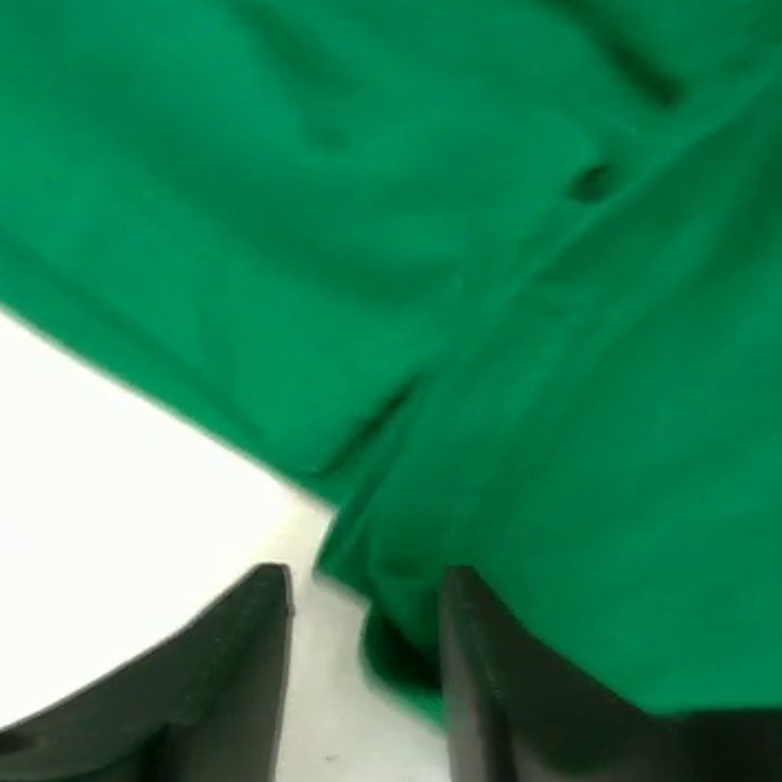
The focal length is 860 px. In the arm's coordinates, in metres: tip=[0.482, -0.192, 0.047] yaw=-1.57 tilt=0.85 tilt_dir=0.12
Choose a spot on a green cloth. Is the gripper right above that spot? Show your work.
Green cloth: at (650, 280)
Where the gripper would land: (382, 568)
Gap right in the image ≈ 0.052 m
Gap up in the image ≈ 0.055 m
Image right, in the arm's axes = (cos(yaw), sin(yaw)) = (cos(-1.57), sin(-1.57)) = (0.001, -1.000)
Image up, in the arm's axes = (-sin(yaw), cos(yaw)) = (1.000, 0.001)
Move = gap right * image right + gap up * image up = 0.052 * (0.001, -1.000) + 0.055 * (1.000, 0.001) = (0.055, -0.052) m
Target = tip + move = (0.482, -0.192) + (0.055, -0.052) = (0.537, -0.244) m
Distance to move = sqrt(0.055^2 + (-0.052)^2) = 0.076 m
Lined up (within 0.02 m)? 0.076 >= 0.02, so no
